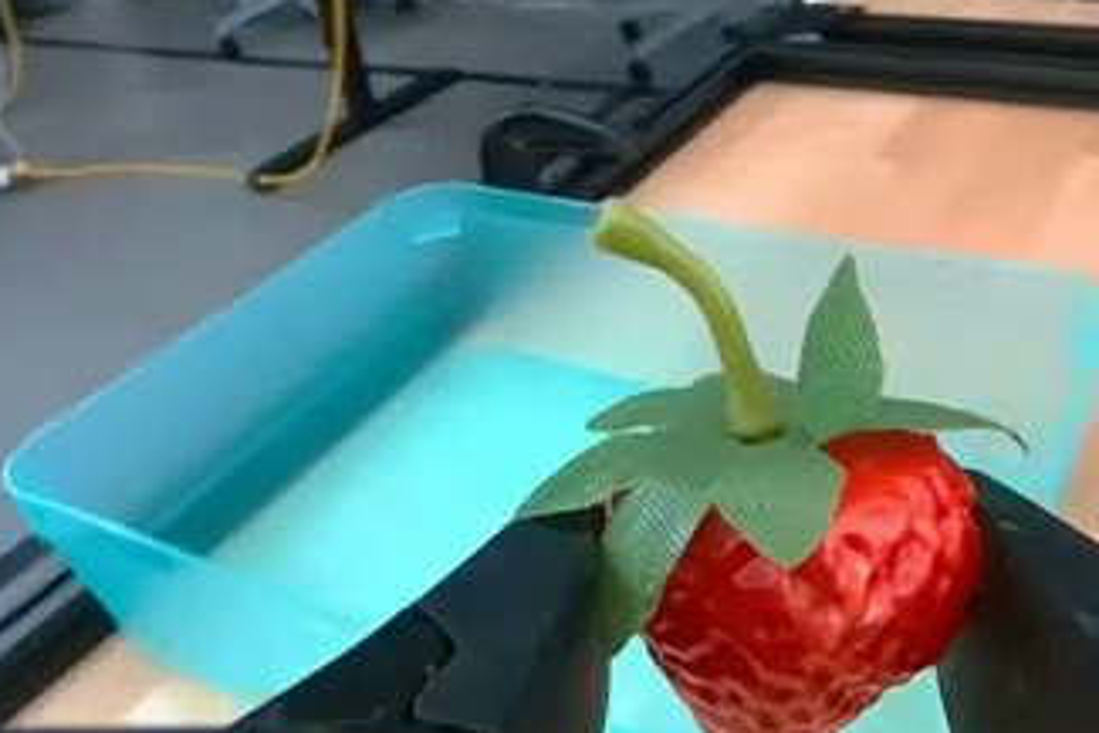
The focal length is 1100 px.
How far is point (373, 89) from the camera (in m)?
3.15
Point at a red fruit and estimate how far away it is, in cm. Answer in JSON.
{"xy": [782, 643], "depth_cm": 8.4}
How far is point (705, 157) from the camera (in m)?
0.57
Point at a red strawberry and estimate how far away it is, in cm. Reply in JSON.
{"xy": [789, 545], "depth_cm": 8.4}
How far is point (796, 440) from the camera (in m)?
0.10
